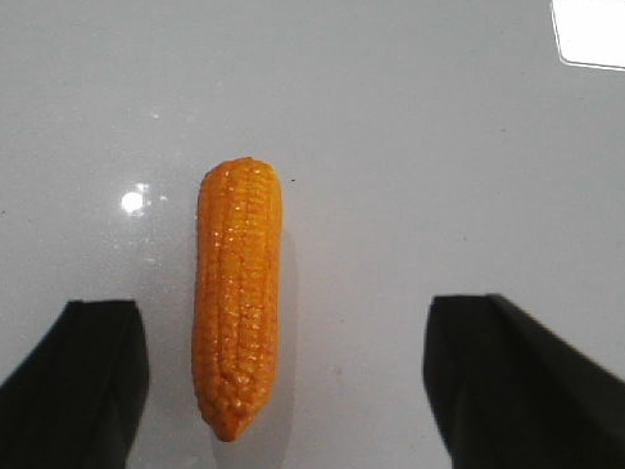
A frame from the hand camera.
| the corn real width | 3.7 centimetres. |
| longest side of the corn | 13.2 centimetres. |
